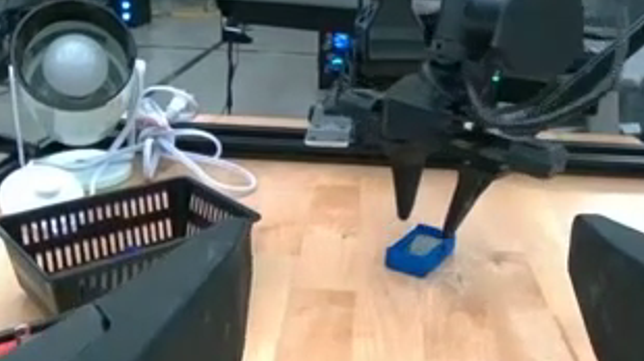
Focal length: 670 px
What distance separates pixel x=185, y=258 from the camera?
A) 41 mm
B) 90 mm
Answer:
B
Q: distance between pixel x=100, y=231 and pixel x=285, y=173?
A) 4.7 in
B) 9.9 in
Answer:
B
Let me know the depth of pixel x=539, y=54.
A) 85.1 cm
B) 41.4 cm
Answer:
B
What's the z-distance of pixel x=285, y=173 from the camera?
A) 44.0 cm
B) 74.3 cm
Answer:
B
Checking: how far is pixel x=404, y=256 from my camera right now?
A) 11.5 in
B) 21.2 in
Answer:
B
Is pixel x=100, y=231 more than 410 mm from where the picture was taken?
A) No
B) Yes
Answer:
B
